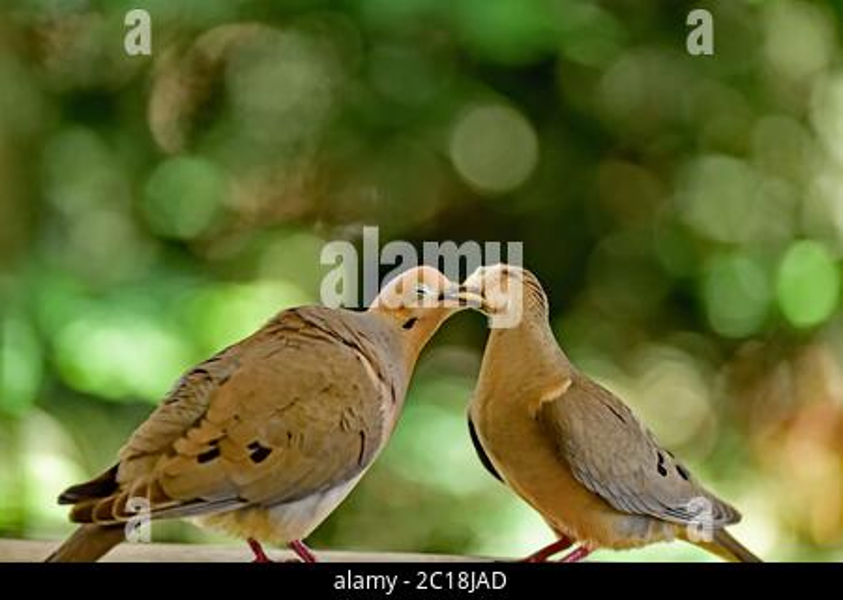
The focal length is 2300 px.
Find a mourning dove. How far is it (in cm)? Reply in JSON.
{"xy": [266, 424], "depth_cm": 113.2}
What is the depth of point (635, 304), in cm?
125.2
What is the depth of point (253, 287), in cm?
121.8
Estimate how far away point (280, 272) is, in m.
1.220
